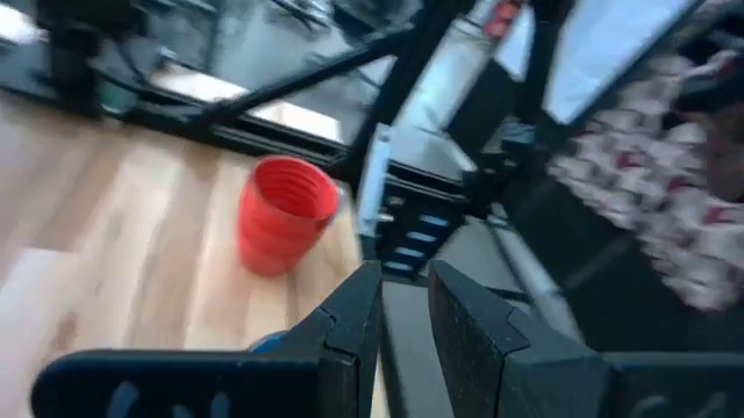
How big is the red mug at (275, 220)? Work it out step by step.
Actual span ≈ 12.1 cm
Edge pixels: (245, 266), (312, 165)
Span in the image = √((312 − 245)² + (266 − 165)²) = 121 px
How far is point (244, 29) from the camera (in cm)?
279.0
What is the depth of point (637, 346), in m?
1.755
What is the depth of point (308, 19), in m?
3.440
